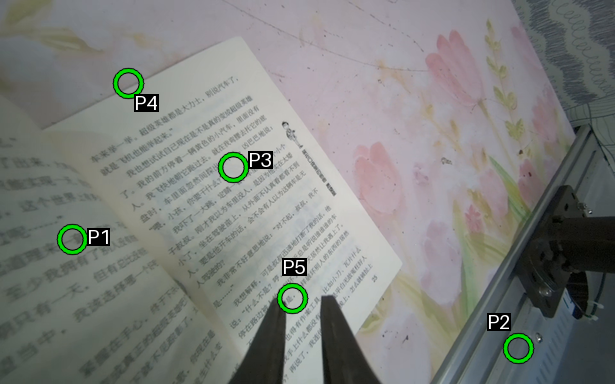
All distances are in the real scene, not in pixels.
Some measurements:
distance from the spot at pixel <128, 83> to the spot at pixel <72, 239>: 92 millimetres
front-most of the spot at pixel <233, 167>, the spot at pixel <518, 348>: the spot at pixel <233, 167>
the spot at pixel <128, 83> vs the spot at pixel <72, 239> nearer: the spot at pixel <72, 239>
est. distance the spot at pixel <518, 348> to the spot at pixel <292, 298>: 274 millimetres
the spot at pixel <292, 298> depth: 142 millimetres
